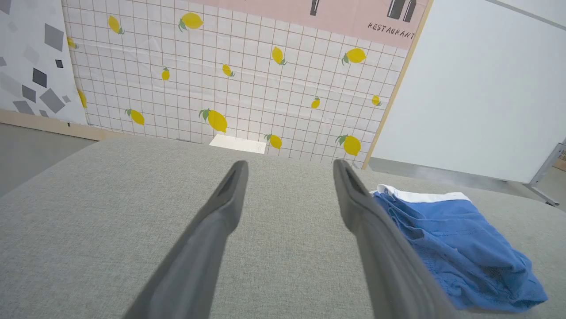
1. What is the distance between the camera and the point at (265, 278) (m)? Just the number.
0.205
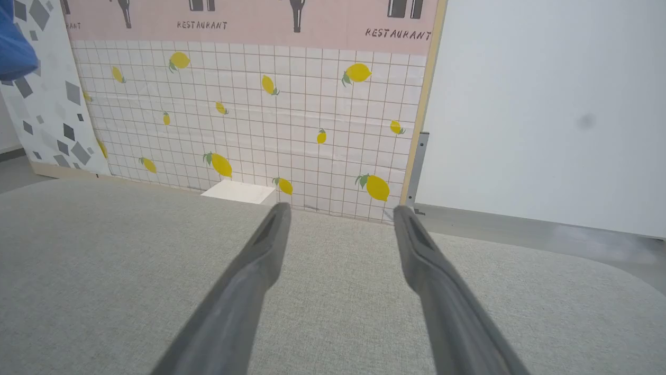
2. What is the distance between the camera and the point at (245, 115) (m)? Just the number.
0.880
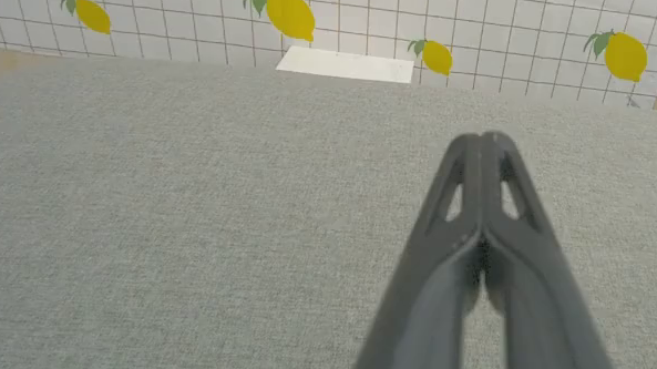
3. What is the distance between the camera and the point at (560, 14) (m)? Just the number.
0.819
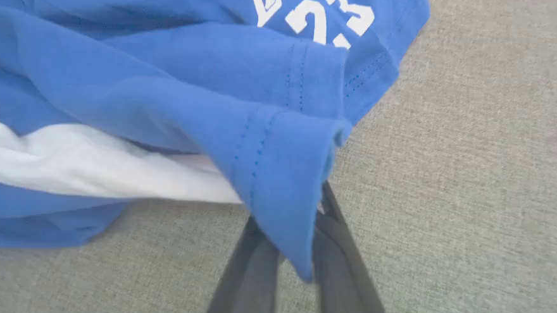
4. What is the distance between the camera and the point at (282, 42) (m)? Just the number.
0.121
